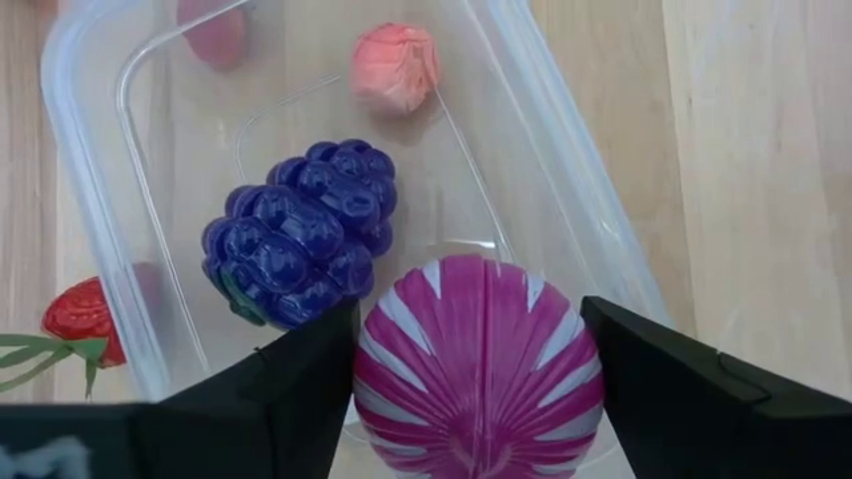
Operator: For a robot that picked up the pink striped fruit at (481, 379), which way would it carry it to reach the tupperware, left or right in the frame?
(A) left
(B) right
Robot: A
Operator: The tupperware doesn't move, so does the pink striped fruit at (481, 379) have to travel farther from the camera or closer to the camera to get to it?
(A) closer
(B) farther
Robot: B
Operator: On the screen, to get to the tupperware, which vertical direction does the pink striped fruit at (481, 379) need to take?
(A) down
(B) up
Robot: B
